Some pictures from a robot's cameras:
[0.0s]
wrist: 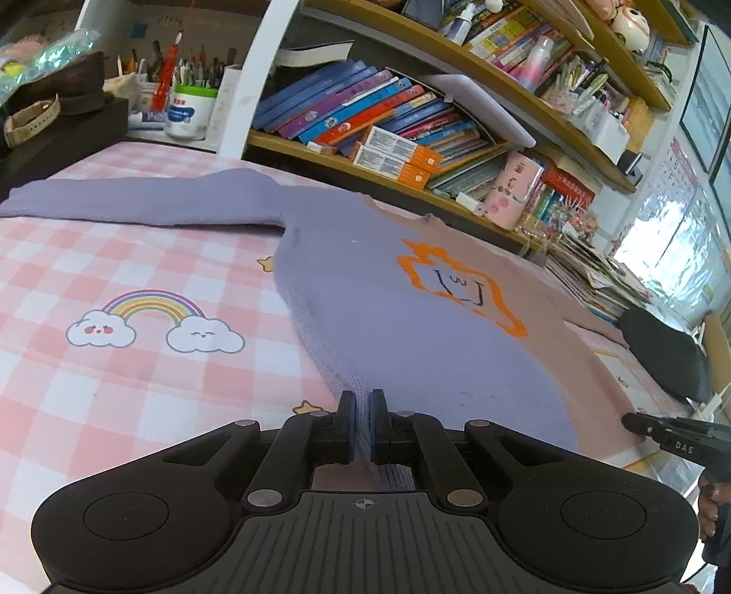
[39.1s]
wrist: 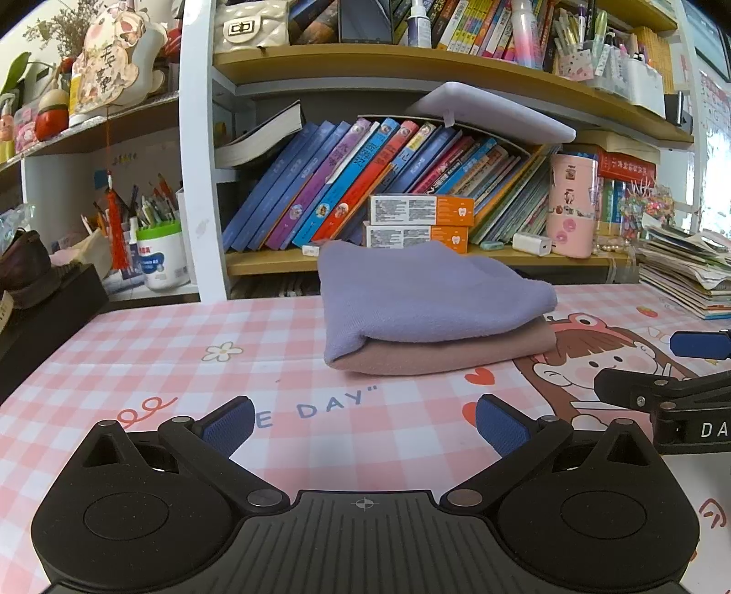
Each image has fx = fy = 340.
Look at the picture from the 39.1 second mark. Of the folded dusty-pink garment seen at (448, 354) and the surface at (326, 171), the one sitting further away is the surface at (326, 171).
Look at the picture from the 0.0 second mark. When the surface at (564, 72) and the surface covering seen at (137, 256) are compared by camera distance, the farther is the surface at (564, 72).
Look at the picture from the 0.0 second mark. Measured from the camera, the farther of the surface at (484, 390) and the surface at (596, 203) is the surface at (596, 203).
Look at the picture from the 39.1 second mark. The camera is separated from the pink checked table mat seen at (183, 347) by 307 mm.
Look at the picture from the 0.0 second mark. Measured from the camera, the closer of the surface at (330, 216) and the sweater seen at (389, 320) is the sweater seen at (389, 320).
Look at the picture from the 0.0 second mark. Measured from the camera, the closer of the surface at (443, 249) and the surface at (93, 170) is the surface at (93, 170).
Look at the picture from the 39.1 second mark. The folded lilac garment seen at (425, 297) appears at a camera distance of 255 mm.
